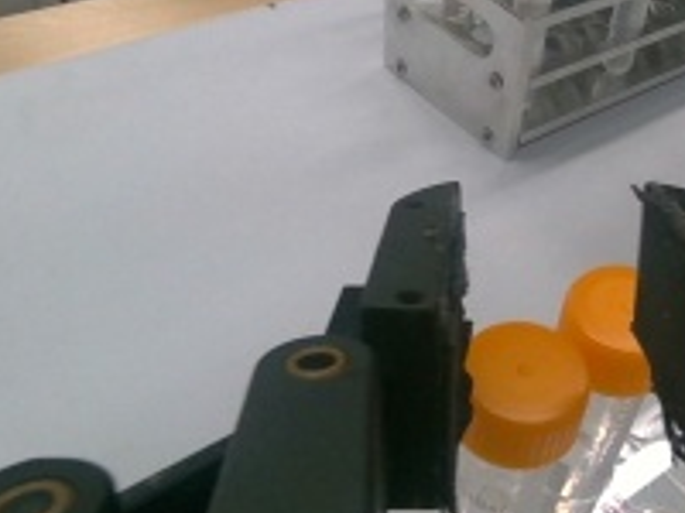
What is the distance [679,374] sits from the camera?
0.274 ft

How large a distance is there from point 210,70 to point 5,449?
221 millimetres

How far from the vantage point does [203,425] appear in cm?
25.0

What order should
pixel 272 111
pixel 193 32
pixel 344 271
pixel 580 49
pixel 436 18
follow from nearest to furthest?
pixel 344 271 < pixel 580 49 < pixel 436 18 < pixel 272 111 < pixel 193 32

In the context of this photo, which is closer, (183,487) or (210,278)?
(183,487)

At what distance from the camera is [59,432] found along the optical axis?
253mm

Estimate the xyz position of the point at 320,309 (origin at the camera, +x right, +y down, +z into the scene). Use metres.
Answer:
(-0.007, 0.020, 0.283)

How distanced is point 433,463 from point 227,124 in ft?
0.99

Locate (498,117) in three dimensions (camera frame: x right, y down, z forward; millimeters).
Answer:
(72, -64, 333)

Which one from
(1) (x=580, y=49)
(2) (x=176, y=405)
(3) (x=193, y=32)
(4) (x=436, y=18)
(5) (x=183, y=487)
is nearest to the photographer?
(5) (x=183, y=487)

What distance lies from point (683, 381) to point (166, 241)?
10.06 inches

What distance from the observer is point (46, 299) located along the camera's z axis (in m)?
0.29

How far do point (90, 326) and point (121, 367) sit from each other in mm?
24

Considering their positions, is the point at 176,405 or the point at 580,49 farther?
the point at 580,49

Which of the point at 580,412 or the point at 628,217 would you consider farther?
the point at 628,217

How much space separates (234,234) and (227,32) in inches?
6.59

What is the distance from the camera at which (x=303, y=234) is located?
312 millimetres

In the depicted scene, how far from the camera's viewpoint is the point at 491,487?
0.339 feet

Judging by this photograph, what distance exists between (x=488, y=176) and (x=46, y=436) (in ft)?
0.66

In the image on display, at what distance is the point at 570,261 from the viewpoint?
295 millimetres

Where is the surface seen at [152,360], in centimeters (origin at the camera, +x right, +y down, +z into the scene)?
(-6.3, 3.5, 27.0)

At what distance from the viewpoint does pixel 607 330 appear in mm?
98

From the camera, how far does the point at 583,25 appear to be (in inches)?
12.42
